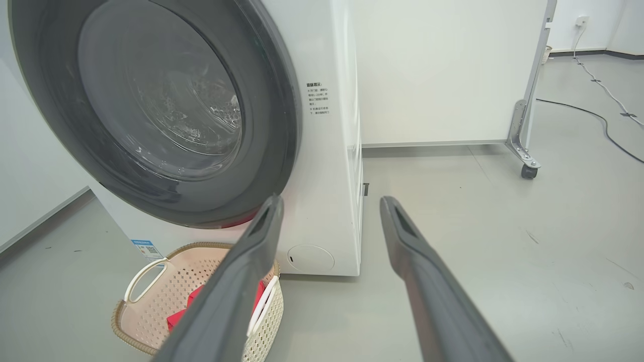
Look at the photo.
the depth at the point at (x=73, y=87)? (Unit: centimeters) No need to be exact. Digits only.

40

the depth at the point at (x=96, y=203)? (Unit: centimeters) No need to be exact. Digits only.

112

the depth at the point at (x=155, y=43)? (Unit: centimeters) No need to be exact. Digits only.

38

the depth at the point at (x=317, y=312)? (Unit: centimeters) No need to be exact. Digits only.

56

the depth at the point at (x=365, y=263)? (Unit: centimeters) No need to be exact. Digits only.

66

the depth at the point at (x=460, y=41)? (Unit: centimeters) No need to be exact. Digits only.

78

